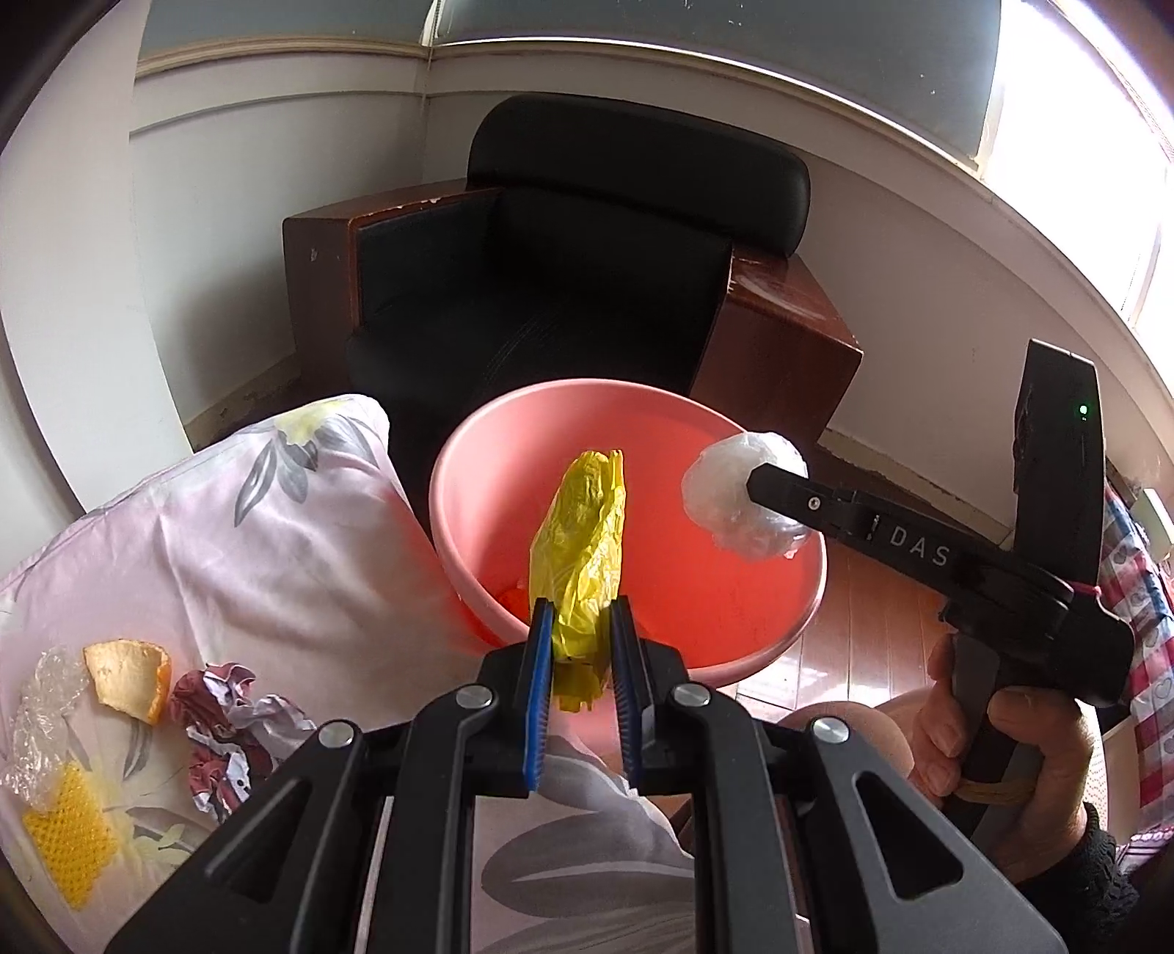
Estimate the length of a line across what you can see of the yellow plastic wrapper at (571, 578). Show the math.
Real span ≈ 2.9 cm
Opposite edges: (529, 576), (619, 582)
Apparent span = sqrt((619 - 529)^2 + (582 - 576)^2) = 90 px
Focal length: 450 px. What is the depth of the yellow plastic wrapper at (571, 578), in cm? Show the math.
Depth = focal length * real span / apparent span = 450 * 2.9 / 90 = 14.5 cm
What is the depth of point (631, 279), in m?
0.865
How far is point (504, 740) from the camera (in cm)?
7.3
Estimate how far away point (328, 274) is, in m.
0.583
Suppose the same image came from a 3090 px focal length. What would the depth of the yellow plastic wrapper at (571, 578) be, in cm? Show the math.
Depth = focal length * real span / apparent span = 3090 * 2.9 / 90 = 99.6 cm
